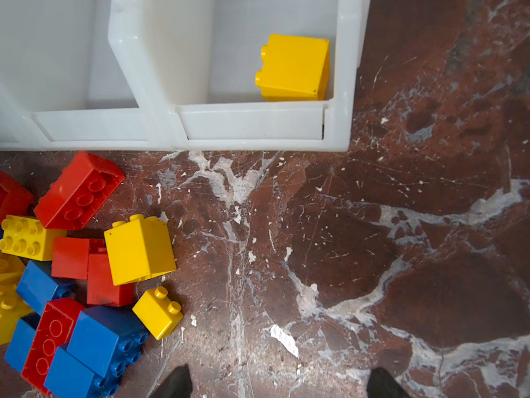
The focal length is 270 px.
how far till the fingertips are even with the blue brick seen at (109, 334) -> About 8.0 centimetres.
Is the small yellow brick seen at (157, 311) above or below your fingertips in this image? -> Above.
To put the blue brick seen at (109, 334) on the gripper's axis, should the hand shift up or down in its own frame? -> Down.
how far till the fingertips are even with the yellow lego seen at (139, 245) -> About 10.4 centimetres.
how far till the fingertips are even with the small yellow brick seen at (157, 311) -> About 9.4 centimetres.
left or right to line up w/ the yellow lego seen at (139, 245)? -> Left.
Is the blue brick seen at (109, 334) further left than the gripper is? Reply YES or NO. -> YES.
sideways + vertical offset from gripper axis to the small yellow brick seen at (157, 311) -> Left 8.8 centimetres and down 5.8 centimetres.
